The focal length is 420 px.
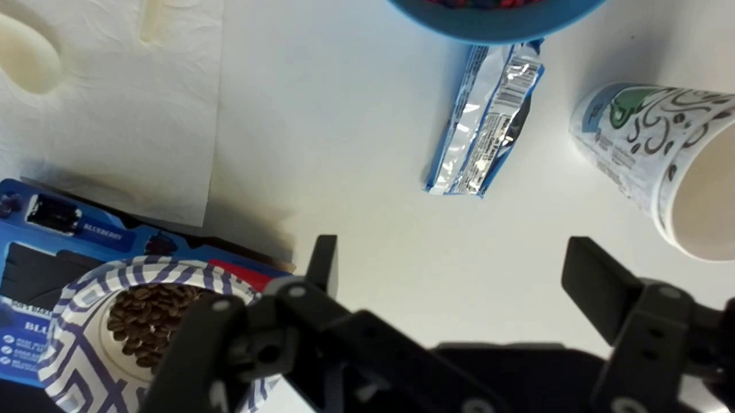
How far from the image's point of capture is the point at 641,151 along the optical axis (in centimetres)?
23.4

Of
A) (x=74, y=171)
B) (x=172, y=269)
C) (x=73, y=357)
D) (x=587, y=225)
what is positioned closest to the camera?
(x=172, y=269)

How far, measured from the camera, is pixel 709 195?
0.231 metres

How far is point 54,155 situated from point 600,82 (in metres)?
0.386

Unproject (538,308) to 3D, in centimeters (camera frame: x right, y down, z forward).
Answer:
(15.8, 9.4, 39.6)

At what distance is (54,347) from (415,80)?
283mm

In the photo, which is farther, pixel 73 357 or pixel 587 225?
pixel 587 225

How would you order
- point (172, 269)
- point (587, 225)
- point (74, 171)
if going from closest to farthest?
point (172, 269)
point (74, 171)
point (587, 225)

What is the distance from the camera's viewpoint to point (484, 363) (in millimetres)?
90

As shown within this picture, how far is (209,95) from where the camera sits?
0.928 ft

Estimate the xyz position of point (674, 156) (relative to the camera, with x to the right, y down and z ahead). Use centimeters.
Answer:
(15.1, -2.6, 20.9)

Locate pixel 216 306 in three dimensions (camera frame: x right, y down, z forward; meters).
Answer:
(-0.039, 0.025, 0.106)

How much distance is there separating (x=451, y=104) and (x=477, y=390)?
0.836 feet

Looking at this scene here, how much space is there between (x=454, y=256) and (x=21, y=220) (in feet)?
1.016

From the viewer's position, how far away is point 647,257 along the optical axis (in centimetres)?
38.0

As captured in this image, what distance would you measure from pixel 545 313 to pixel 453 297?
94 mm

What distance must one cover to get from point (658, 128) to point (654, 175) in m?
0.029

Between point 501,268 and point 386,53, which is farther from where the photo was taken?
point 501,268

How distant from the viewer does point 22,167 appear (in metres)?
0.291

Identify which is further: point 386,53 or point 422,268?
point 422,268

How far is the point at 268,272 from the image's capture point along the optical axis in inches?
12.24

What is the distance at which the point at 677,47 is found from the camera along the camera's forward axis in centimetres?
29.8

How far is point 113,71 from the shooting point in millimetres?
270
